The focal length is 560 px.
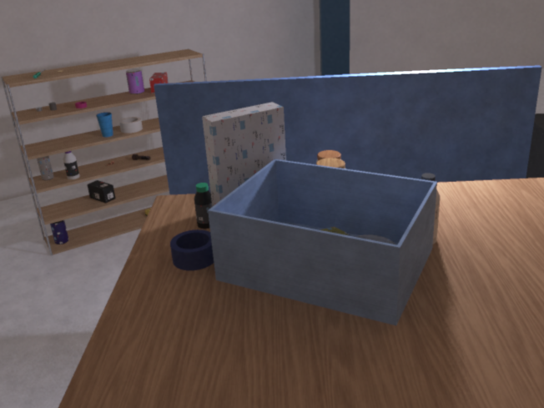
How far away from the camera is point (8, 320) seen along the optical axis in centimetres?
221.5

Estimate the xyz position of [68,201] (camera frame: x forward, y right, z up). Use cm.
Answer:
(276.9, -100.2, 1.3)

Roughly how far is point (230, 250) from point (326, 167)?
1.054ft

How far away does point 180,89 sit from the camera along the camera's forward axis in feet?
5.57

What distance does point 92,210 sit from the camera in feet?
8.78

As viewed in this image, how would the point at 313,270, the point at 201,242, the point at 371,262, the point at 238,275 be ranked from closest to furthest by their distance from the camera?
the point at 371,262
the point at 313,270
the point at 238,275
the point at 201,242

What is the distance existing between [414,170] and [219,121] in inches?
31.37

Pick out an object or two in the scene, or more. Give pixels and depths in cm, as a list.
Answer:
- bottle [203,205]: 140.0 cm

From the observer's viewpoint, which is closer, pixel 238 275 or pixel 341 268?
pixel 341 268

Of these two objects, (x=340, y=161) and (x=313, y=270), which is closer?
(x=313, y=270)

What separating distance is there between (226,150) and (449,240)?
568 mm

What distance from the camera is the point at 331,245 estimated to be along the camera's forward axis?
1.03 metres

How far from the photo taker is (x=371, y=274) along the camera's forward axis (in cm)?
101.9

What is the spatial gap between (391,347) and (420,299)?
15.8 cm

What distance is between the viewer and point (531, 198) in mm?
1474

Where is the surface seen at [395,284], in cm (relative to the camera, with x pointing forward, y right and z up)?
(100.4, 22.4, -14.5)

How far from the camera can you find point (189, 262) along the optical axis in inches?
49.07

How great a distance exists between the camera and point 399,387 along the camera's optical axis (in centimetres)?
90.5
